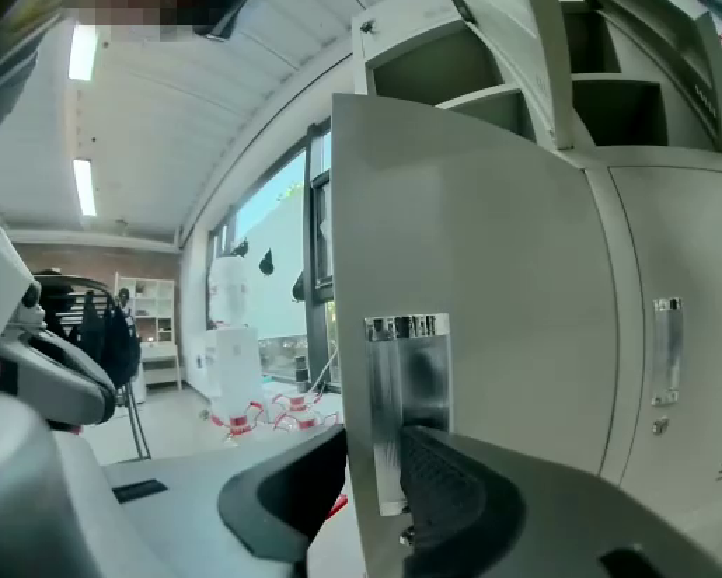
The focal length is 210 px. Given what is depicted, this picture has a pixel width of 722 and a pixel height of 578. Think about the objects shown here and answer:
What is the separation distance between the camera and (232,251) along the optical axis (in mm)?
2556

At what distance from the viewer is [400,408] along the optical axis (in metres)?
0.090

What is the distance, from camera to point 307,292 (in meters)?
1.405

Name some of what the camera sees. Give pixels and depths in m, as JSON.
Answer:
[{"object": "shiny metal handle plate", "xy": [407, 376], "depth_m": 0.093}, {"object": "pale grey locker door", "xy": [489, 277], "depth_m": 0.106}]

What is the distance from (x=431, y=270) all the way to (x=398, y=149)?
0.249 ft

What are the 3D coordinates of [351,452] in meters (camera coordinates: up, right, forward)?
(-0.078, -0.006, 0.084)

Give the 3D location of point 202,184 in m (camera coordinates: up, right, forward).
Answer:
(1.498, -2.194, 2.511)

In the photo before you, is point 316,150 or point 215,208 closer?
point 316,150

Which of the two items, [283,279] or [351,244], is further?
[283,279]

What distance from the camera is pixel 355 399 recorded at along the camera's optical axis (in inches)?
3.55

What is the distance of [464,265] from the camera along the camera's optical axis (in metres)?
0.105

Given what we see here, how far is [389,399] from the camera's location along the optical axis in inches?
3.56

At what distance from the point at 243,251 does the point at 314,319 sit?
157.1 centimetres

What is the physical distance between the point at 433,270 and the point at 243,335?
4.551 ft

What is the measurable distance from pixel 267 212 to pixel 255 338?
142.2cm

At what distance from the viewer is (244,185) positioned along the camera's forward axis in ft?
7.752

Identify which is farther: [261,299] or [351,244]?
[261,299]

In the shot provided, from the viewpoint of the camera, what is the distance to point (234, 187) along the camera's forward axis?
234.9 centimetres
